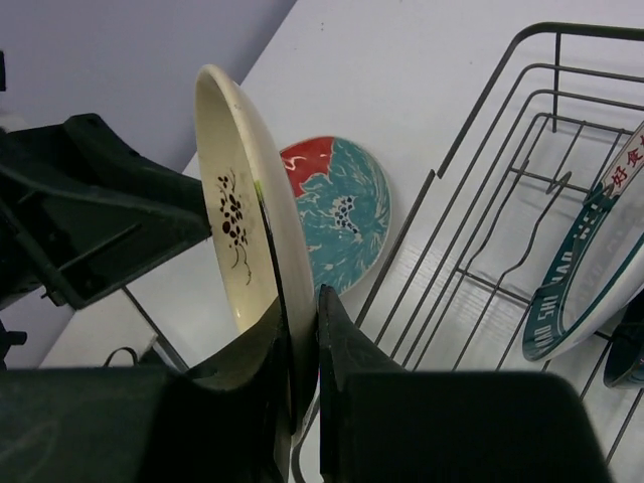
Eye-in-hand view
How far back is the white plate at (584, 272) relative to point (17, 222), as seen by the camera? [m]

by 0.100 meters

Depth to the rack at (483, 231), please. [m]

Maybe 0.386 meters.

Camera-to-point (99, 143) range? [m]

Approximately 0.242 meters.

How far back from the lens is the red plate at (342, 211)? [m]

About 0.458 meters.

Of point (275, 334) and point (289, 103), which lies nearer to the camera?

Pretty sure it's point (275, 334).

